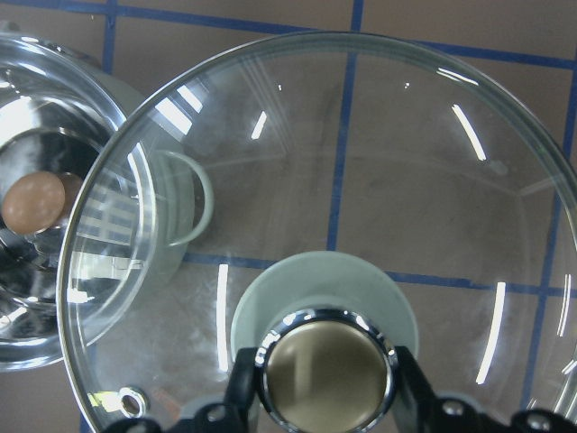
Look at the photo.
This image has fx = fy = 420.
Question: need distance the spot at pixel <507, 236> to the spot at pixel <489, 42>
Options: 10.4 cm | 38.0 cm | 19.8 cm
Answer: 19.8 cm

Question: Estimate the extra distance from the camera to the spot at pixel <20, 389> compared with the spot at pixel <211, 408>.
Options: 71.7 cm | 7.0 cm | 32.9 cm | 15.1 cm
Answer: 32.9 cm

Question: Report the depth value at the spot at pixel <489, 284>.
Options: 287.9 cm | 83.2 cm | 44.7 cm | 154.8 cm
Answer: 44.7 cm

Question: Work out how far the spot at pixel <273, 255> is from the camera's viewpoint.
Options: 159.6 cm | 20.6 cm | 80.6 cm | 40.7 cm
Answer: 40.7 cm

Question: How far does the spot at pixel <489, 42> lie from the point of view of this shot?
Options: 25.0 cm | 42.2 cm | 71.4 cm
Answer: 42.2 cm

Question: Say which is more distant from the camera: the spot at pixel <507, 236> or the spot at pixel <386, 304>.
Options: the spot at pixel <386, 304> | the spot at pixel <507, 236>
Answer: the spot at pixel <507, 236>

